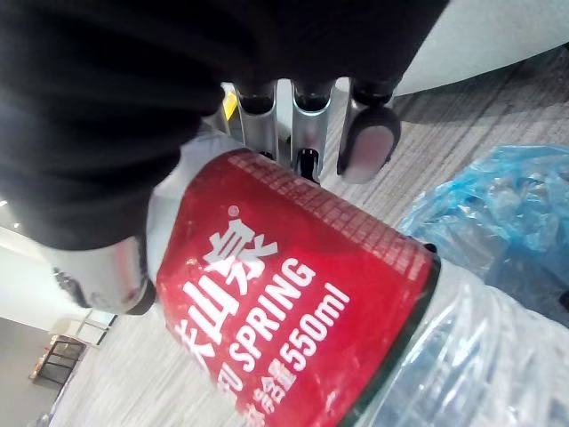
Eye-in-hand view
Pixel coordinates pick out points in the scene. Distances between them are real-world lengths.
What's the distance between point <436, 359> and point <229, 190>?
6.8cm
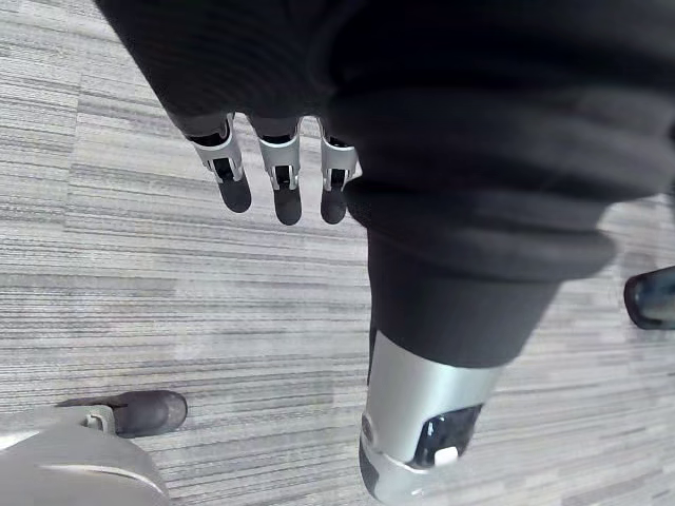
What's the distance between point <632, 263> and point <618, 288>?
14.9cm
